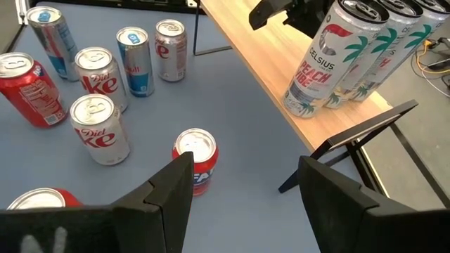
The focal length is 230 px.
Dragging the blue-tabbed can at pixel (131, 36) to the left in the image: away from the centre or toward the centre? away from the centre
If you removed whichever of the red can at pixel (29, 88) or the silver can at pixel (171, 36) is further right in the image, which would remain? the red can
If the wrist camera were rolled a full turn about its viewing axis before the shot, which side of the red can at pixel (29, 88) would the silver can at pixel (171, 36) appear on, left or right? right
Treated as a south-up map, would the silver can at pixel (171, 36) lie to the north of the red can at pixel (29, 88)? no
